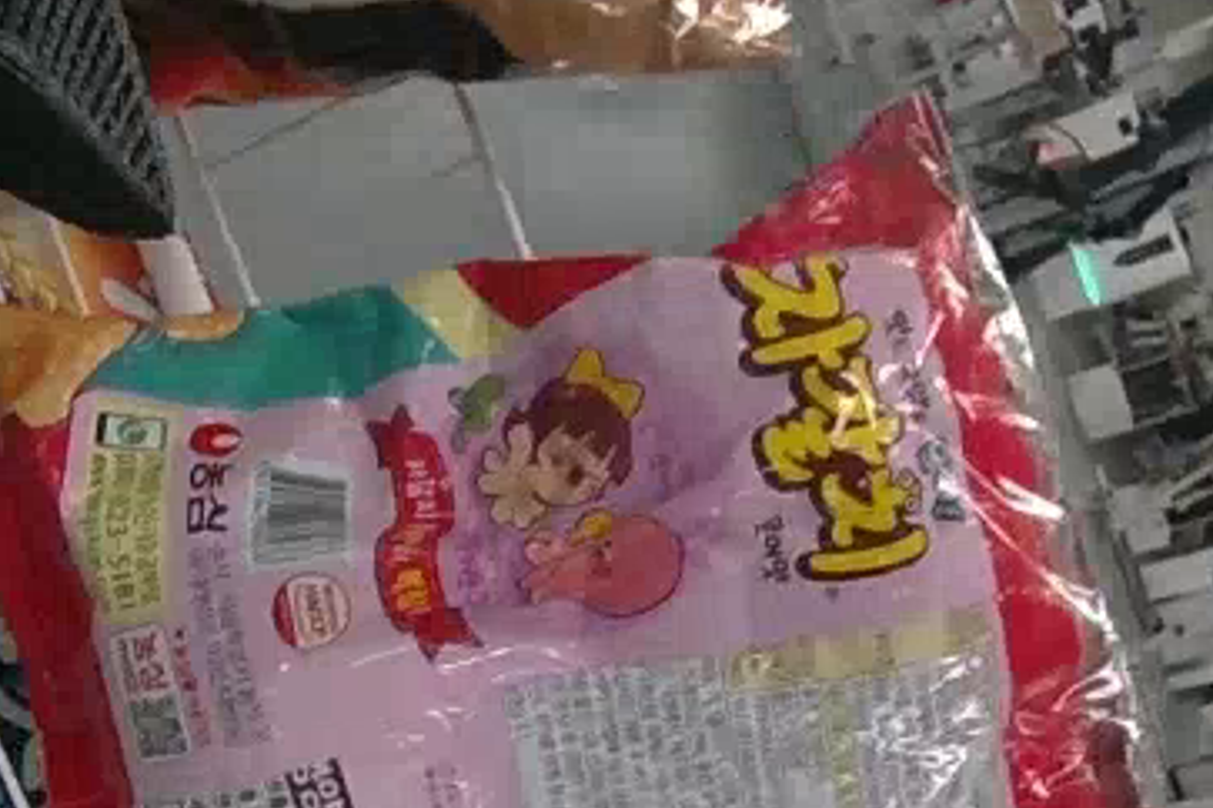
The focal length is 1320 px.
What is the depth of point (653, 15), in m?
0.254
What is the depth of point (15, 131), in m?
0.135
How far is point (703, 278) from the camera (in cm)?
26.1
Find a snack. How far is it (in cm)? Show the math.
Position in the image: (556, 632)
Endpoints: (34, 709), (1047, 489)
Apparent size = √((1047 - 34)² + (709 - 489)²) = 1037 px
Actual size ≈ 21.2 cm
Distance = focal length · actual size / apparent size = 1320 · 21.2 / 1037 = 27.0 cm
